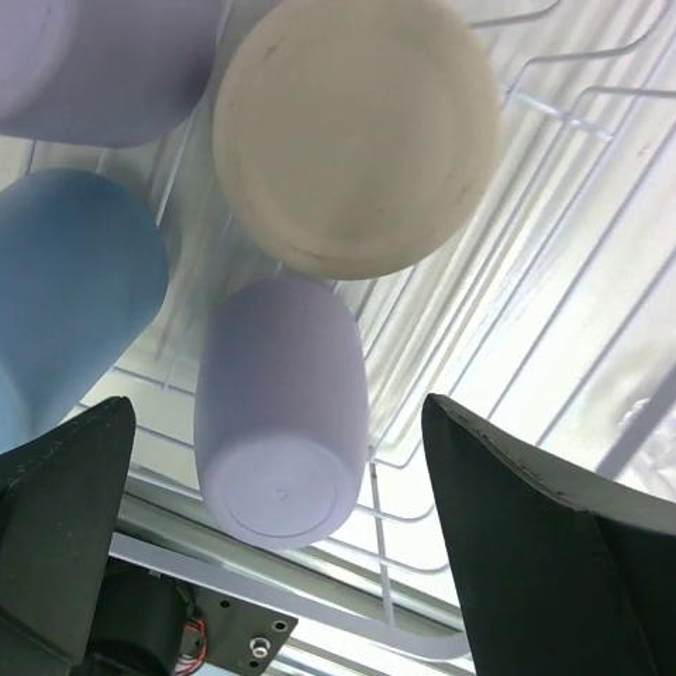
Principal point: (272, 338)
Input: Could you estimate the x, y, z coordinates of the lavender tumbler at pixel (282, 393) relative to the camera? I'd like them in cm, and the axes are x right, y down, z forward.
Output: (0.3, 1.8, 18.6)
